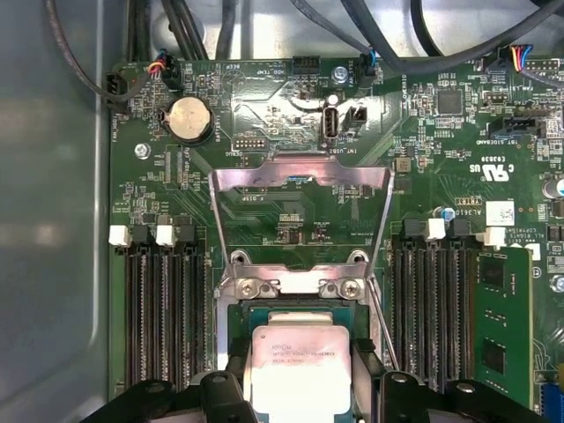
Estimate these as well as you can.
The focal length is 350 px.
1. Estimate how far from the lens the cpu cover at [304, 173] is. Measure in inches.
The camera is 6.4 in from the cpu cover at [304, 173].
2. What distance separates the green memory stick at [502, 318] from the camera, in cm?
Close to 13.8 cm.
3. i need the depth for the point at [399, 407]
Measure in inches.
Maybe 3.7 in.
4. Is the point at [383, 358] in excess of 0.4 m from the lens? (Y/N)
N
